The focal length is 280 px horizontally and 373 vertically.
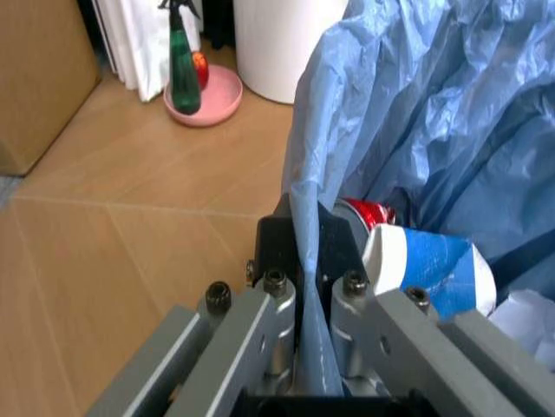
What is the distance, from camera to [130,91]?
2.557ft

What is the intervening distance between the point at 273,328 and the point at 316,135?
5.8 cm

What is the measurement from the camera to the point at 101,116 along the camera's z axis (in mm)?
720

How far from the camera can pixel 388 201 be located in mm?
235

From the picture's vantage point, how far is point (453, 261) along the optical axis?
20.8 cm

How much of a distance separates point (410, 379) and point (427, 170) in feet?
0.558

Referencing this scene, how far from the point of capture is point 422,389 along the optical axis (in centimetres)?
6.5

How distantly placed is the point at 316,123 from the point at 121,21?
2.344ft

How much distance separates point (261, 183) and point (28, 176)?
495mm

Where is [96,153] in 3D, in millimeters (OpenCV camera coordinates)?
(-412, -97, 643)

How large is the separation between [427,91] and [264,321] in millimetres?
174

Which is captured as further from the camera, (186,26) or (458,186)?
(186,26)

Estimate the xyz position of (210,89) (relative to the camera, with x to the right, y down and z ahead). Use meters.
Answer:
(-0.182, -0.250, 0.781)

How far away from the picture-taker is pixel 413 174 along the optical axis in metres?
0.209

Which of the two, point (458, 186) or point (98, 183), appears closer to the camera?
point (458, 186)

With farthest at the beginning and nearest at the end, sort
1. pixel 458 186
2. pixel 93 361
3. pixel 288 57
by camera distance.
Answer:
pixel 288 57, pixel 93 361, pixel 458 186

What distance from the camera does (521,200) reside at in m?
0.204

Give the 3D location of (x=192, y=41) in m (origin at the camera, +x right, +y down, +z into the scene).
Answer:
(-0.227, -0.341, 0.760)

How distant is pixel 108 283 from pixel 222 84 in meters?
0.491

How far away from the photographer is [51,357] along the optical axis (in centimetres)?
40.6

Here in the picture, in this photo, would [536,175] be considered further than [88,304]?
No

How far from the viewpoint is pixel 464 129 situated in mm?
194

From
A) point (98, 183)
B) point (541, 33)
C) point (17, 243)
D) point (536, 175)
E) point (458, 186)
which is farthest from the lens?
point (98, 183)
